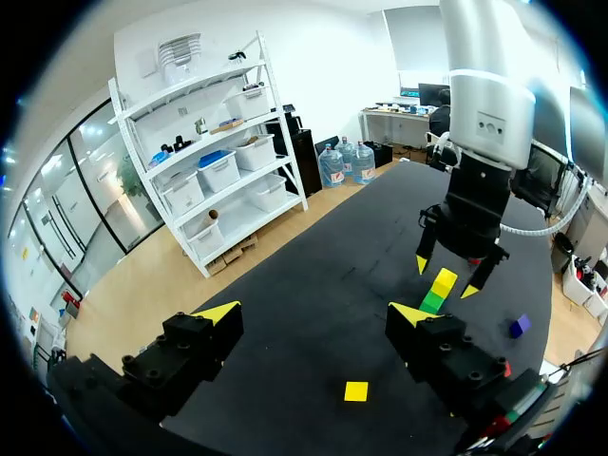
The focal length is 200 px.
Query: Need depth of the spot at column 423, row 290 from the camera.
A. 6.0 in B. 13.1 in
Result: B. 13.1 in
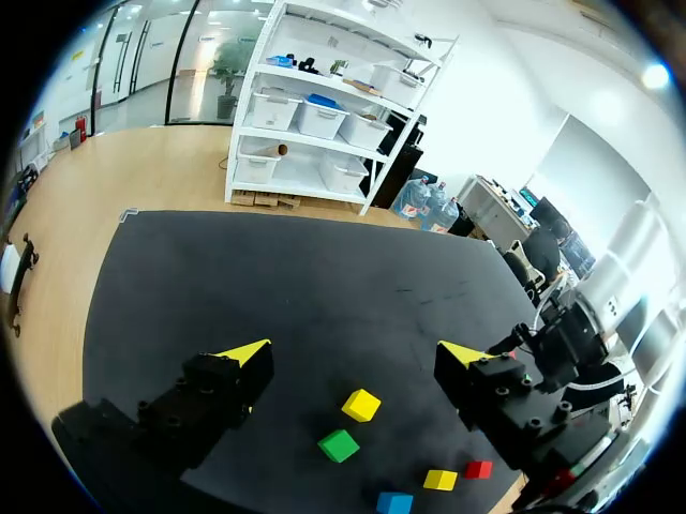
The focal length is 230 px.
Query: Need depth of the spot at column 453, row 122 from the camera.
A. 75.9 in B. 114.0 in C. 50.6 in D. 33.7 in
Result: A. 75.9 in
